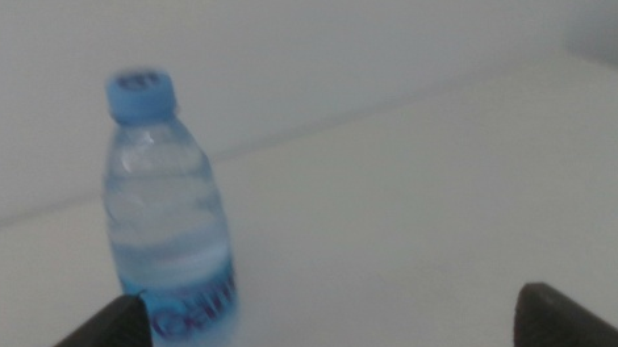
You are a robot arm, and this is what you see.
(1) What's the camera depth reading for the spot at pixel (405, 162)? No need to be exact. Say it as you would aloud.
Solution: twenty-one inches
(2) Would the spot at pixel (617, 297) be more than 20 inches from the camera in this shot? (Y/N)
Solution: N
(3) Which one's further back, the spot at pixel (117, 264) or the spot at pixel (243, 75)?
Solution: the spot at pixel (243, 75)
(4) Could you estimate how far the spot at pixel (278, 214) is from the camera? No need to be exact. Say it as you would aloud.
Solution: nineteen inches
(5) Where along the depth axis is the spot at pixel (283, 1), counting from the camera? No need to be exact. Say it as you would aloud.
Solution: twenty-one inches
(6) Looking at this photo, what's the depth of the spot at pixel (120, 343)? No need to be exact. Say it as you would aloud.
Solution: four inches
